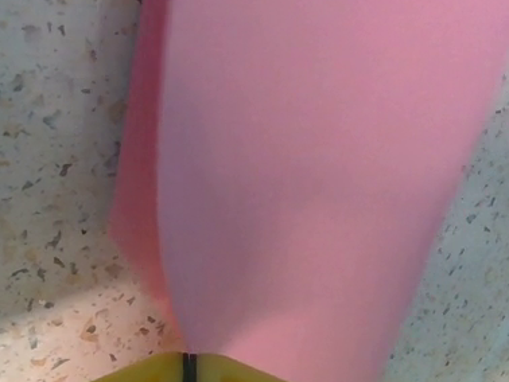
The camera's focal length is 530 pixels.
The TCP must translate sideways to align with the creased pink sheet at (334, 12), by 3.0 centimetres to the right.
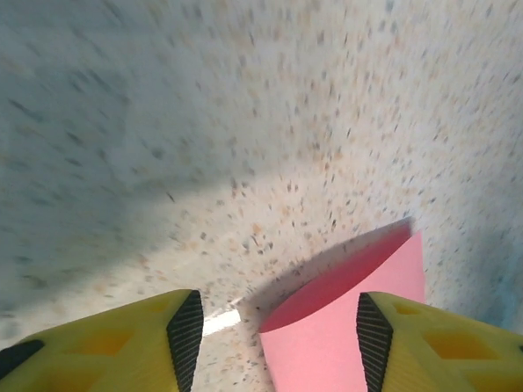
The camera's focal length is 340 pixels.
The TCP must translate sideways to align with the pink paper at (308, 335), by 1.2 centimetres to the right.
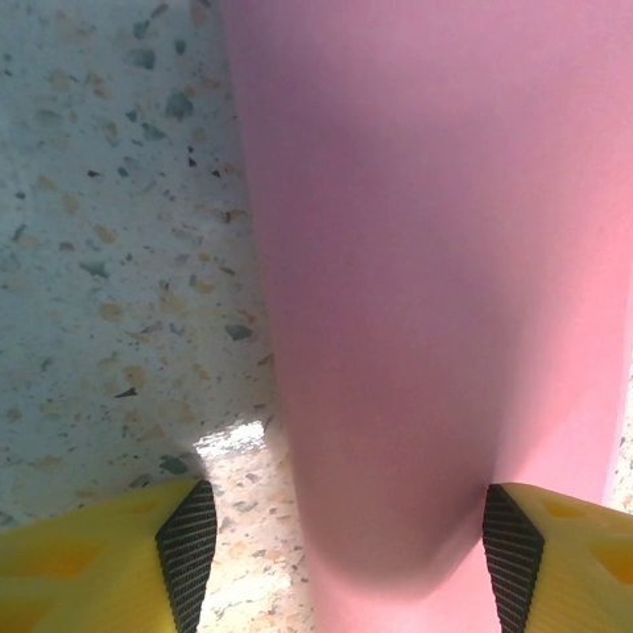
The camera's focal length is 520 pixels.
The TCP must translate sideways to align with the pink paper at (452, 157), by 1.5 centimetres to the right.
